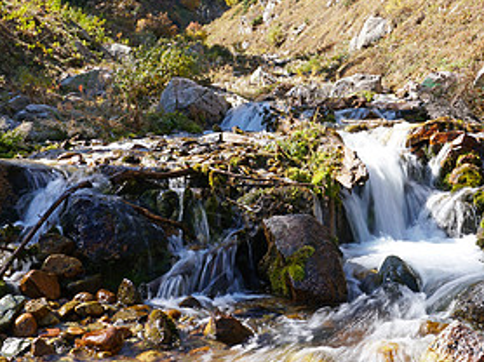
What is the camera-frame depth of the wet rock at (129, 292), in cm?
450.6
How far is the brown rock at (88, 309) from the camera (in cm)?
415.6
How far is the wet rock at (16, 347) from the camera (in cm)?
356.4
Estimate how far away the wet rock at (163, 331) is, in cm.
389.5
